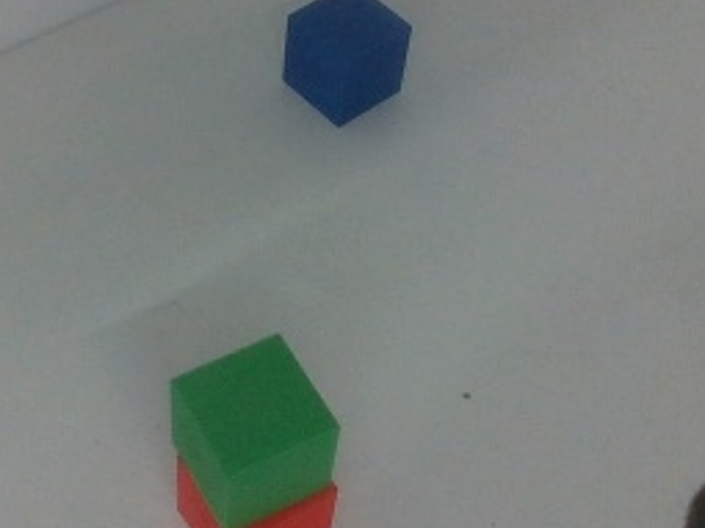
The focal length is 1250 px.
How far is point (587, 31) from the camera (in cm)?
78.3
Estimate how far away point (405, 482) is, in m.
0.590
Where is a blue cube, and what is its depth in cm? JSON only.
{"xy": [346, 31], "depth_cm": 70.7}
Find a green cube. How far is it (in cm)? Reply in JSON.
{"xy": [252, 424], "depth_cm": 48.4}
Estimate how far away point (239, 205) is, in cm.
69.8
